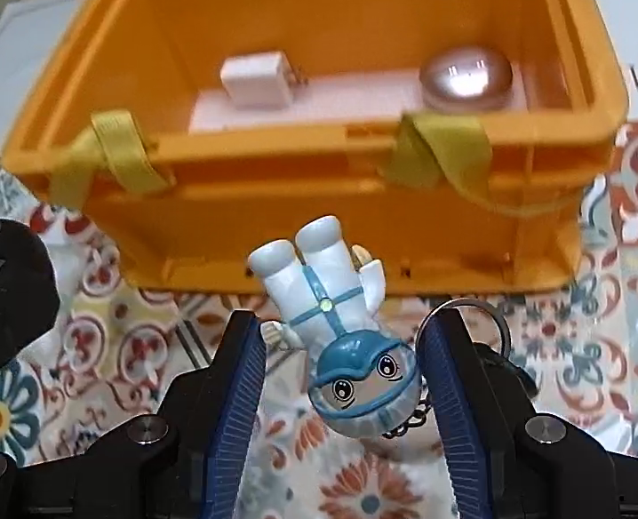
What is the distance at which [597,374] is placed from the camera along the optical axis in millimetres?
267

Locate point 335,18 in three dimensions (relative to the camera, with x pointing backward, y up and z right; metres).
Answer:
(-0.344, 0.162, 0.010)

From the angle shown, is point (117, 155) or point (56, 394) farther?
point (56, 394)

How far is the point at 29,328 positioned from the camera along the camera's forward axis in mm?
144

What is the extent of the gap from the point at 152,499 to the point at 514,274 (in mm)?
243

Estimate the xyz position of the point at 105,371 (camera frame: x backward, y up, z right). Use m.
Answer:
(-0.345, -0.078, -0.143)

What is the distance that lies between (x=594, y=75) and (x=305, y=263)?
139 millimetres

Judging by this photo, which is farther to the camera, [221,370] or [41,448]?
[41,448]

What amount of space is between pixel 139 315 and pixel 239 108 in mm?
172

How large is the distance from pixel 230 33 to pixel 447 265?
0.223 meters

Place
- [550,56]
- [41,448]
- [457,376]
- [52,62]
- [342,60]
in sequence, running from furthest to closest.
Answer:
1. [342,60]
2. [41,448]
3. [52,62]
4. [550,56]
5. [457,376]

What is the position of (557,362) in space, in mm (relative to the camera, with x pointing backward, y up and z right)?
(-276, -59, 128)

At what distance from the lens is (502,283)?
28.8 cm

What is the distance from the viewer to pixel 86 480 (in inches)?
2.74

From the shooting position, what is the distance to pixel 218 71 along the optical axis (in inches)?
15.82

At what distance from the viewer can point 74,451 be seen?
32.2 cm

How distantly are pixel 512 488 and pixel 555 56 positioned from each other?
0.212 metres

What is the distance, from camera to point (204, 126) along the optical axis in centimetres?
41.0

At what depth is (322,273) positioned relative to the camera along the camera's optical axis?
0.121 meters

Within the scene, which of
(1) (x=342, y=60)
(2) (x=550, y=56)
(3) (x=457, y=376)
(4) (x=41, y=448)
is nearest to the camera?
(3) (x=457, y=376)

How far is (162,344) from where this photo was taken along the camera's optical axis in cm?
34.4

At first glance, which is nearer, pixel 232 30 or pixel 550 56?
pixel 550 56

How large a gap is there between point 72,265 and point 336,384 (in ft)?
1.106
